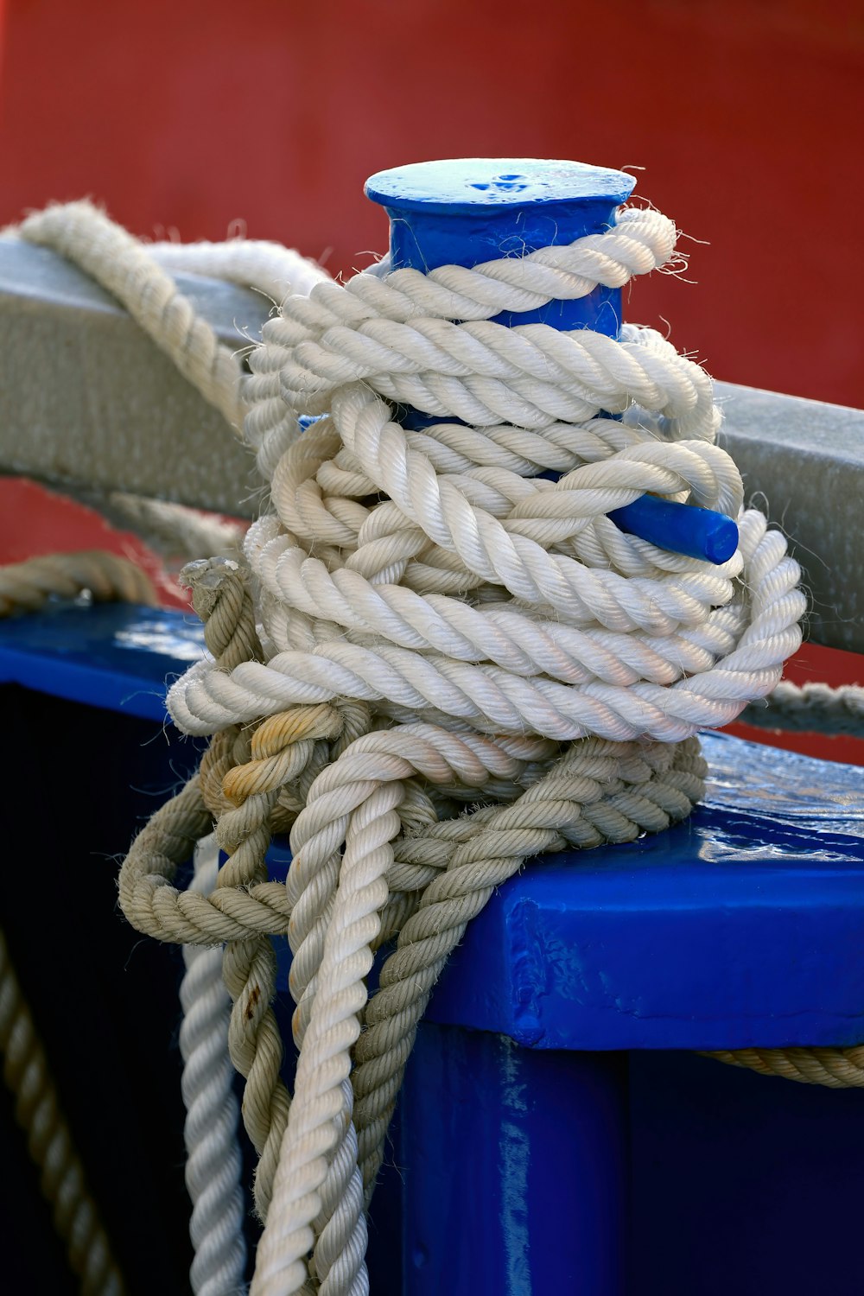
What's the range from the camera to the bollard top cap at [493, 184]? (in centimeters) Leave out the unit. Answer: 116.1
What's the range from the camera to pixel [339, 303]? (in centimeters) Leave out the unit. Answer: 116.5
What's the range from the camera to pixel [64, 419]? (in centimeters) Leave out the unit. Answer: 163.5
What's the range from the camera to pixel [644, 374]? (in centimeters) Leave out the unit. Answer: 114.8
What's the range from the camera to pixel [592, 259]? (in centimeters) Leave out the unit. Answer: 114.3
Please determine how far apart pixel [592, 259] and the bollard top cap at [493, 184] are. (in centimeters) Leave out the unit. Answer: 6.7
